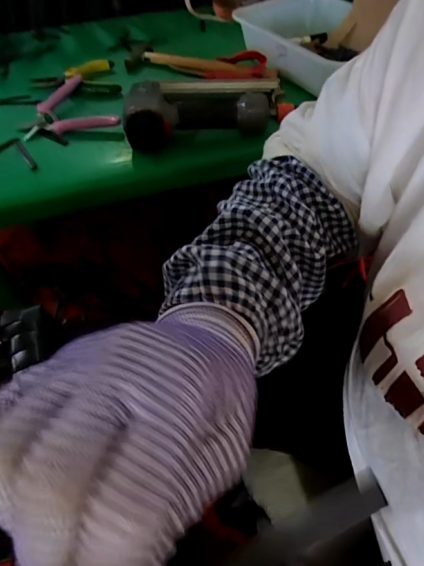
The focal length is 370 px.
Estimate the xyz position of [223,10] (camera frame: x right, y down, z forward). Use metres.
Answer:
(0.024, -0.576, 0.779)

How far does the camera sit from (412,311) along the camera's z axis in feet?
0.701

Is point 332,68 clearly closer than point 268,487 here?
No

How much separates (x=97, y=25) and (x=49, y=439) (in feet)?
2.917

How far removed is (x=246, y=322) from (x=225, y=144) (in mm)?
388

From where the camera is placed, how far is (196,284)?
203 mm

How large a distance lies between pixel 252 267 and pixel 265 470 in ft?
1.080

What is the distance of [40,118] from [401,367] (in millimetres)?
573

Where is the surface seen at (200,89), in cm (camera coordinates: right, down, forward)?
(-1.7, -29.4, 56.0)

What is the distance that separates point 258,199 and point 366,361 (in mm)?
139

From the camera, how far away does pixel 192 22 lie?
78.5 centimetres

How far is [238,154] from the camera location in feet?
1.661

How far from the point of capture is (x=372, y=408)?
28.9 centimetres

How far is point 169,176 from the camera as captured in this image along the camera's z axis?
504 mm

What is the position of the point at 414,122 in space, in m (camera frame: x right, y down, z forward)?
(0.110, -0.087, 0.200)

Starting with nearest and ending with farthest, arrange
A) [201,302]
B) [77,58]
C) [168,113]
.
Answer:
1. [201,302]
2. [168,113]
3. [77,58]

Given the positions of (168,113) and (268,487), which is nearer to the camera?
(268,487)

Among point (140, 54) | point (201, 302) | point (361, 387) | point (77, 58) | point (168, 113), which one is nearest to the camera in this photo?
point (201, 302)

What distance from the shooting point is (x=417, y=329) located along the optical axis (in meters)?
0.208

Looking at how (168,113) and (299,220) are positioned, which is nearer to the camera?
(299,220)

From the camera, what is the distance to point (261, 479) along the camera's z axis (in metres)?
0.434

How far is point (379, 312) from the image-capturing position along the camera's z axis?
24.1 cm

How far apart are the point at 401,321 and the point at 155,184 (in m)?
0.378
